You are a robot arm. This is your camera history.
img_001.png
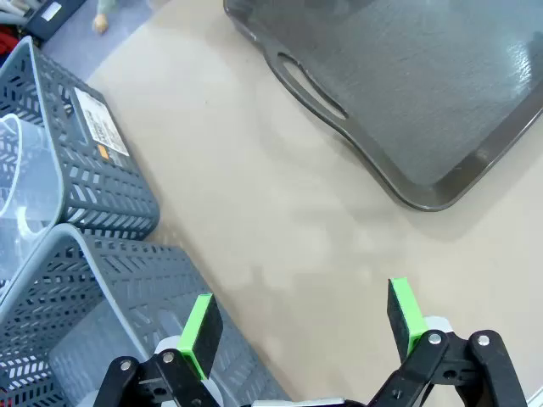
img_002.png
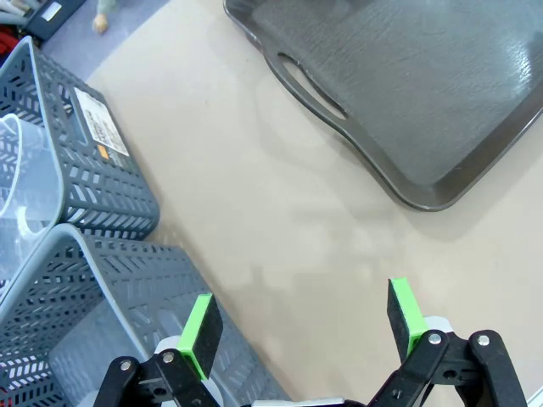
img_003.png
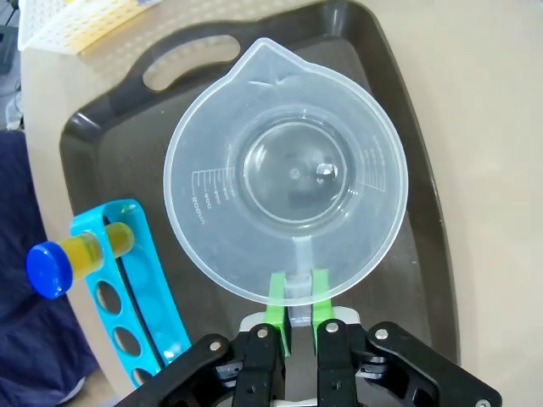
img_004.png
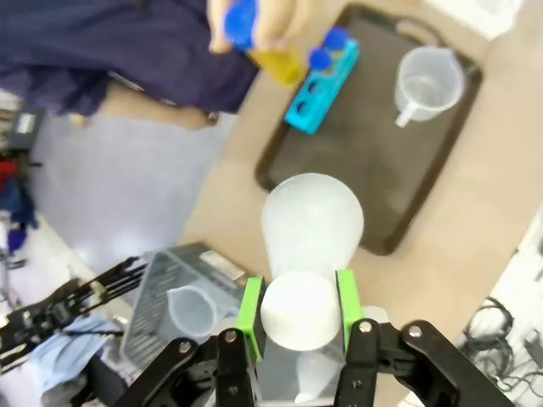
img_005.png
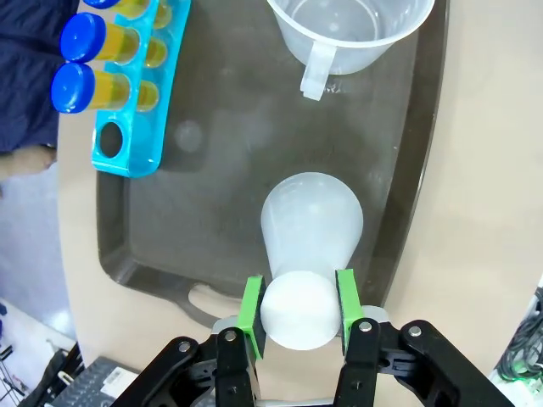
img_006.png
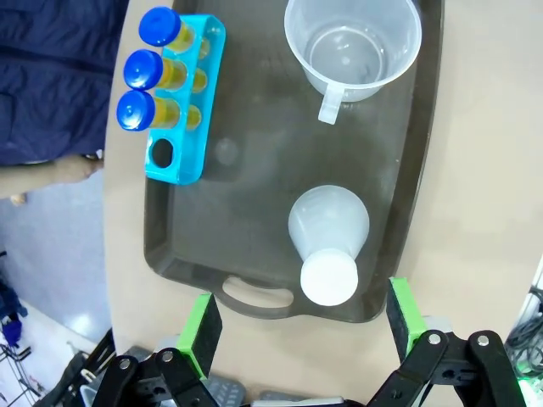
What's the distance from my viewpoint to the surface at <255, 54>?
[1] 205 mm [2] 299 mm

2

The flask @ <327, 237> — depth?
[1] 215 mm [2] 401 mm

1

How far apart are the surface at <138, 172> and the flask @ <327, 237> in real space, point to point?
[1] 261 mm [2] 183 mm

1

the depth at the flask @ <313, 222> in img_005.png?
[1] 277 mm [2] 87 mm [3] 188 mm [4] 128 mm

3

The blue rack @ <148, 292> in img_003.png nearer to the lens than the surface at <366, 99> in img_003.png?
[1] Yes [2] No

2

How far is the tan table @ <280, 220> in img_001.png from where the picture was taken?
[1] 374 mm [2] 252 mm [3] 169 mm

2

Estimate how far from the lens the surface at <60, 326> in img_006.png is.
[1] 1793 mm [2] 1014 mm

1

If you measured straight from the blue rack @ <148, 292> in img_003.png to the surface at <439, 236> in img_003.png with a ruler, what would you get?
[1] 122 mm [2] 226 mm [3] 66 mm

2

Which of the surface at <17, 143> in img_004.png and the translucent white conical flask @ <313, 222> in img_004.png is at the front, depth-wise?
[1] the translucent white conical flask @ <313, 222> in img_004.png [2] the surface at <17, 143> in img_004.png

1

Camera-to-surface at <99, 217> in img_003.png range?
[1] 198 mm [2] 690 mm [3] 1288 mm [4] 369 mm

1

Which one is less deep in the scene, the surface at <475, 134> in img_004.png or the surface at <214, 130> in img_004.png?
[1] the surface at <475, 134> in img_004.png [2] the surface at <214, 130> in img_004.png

1

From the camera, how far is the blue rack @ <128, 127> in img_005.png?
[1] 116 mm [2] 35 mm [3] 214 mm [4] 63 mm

3

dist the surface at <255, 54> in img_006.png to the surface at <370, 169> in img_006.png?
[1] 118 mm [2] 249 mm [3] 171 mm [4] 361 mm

3

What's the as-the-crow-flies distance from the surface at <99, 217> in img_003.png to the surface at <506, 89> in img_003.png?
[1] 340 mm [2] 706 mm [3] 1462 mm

1

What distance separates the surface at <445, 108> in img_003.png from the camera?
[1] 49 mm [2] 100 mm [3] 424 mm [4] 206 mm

4

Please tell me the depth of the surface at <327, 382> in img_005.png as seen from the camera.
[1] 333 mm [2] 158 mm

1

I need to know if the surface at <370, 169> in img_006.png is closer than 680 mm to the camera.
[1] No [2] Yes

2

